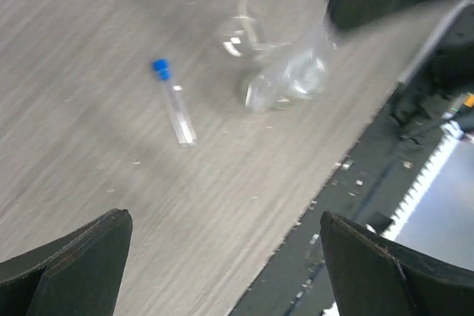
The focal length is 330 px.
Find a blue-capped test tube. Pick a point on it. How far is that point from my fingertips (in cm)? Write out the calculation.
Where the fingertips would meet: pixel (225, 217), depth ≈ 14.9 cm
Blue-capped test tube: pixel (177, 112), depth ≈ 31.2 cm
Forward = object depth − fingertip depth = 31.2 − 14.9 = 16.3 cm
Right of the fingertips ≈ -5.0 cm
Down from the fingertips ≈ -8.0 cm
Total distance = √(forward² + right² + down²) = √(16.3² + (-5.0)² + (-8.0)²) = 18.8 cm
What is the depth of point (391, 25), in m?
0.395
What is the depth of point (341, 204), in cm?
38.7
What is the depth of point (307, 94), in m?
0.261
